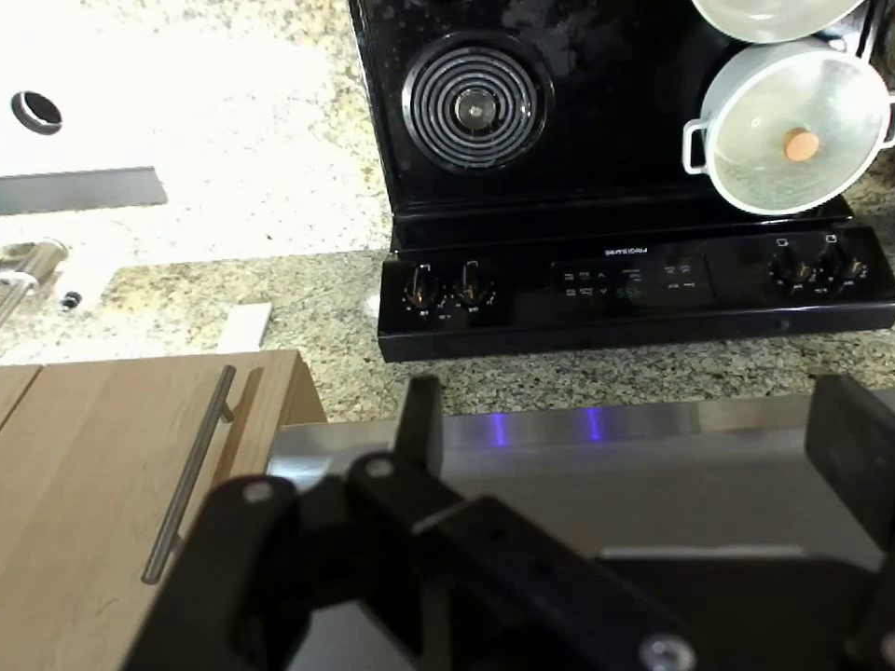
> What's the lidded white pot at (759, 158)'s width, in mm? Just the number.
250
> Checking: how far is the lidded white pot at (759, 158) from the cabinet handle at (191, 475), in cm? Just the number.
84.9
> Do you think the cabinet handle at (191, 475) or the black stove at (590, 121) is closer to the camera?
cabinet handle
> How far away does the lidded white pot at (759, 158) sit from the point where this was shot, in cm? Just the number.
99.1
